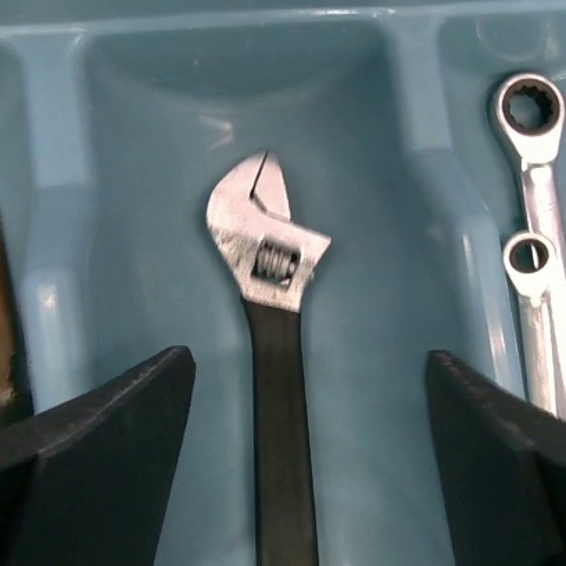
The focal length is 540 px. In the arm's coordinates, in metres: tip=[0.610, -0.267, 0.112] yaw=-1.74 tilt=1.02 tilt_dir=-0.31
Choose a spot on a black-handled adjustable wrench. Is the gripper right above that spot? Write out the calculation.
Black-handled adjustable wrench: at (267, 254)
Going straight down, the gripper lands at: (279, 361)
Gap right in the image ≈ -0.006 m
Gap up in the image ≈ 0.040 m
Image right, in the arm's axes = (cos(yaw), sin(yaw)) = (cos(-1.74), sin(-1.74)) = (-0.168, -0.986)
Image up, in the arm's axes = (-sin(yaw), cos(yaw)) = (0.986, -0.168)
Move = gap right × image right + gap up × image up = -0.006 × (-0.168, -0.986) + 0.040 × (0.986, -0.168) = (0.040, -0.001) m
Goal = tip + move = (0.610, -0.267) + (0.040, -0.001) = (0.650, -0.268) m
Distance to move = √(0.040² + (-0.001)²) = 0.040 m
Lined up (within 0.02 m)? 0.040 ≥ 0.02, so no
